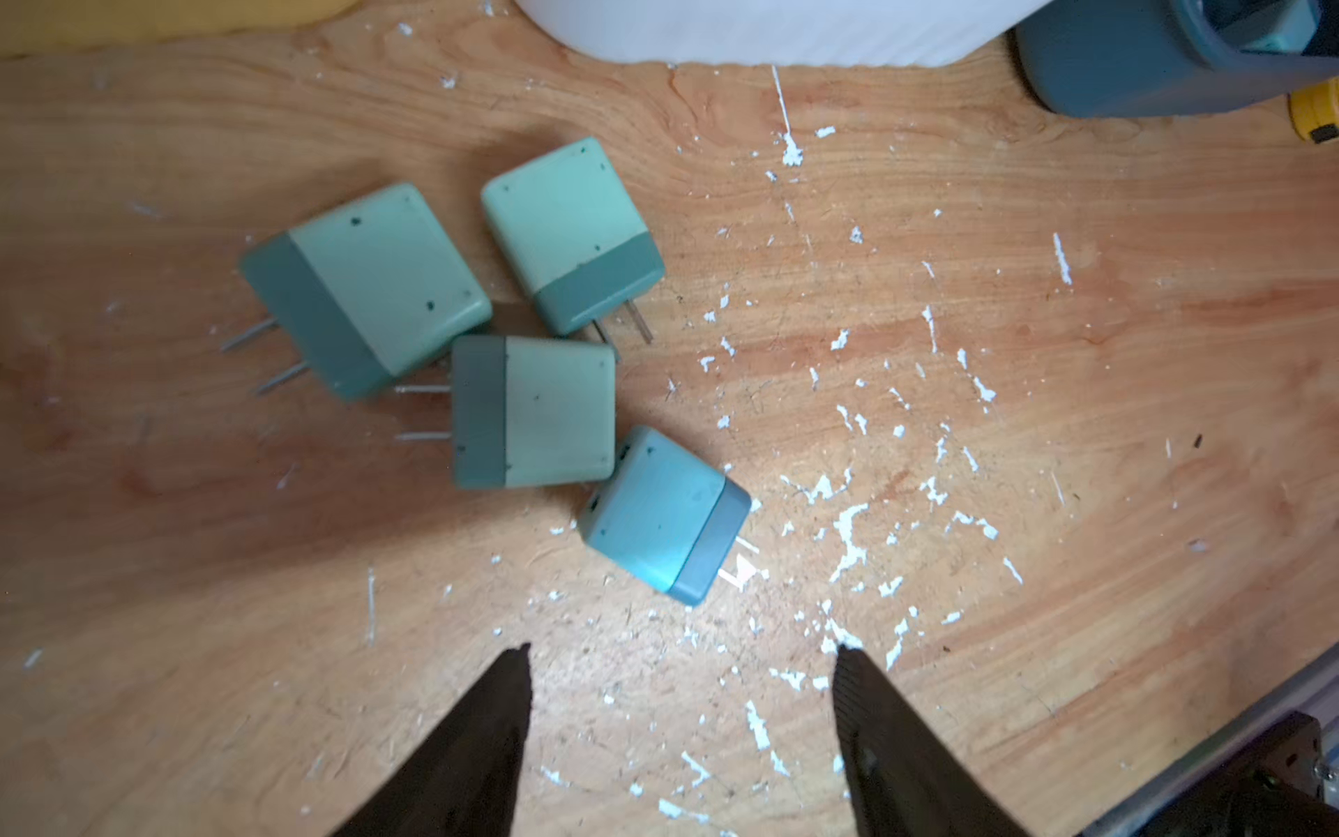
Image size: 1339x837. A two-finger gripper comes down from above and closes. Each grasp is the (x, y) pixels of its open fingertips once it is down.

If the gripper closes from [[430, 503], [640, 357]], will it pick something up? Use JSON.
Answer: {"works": true}

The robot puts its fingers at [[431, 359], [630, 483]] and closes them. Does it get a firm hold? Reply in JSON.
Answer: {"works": false, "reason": "too_narrow"}

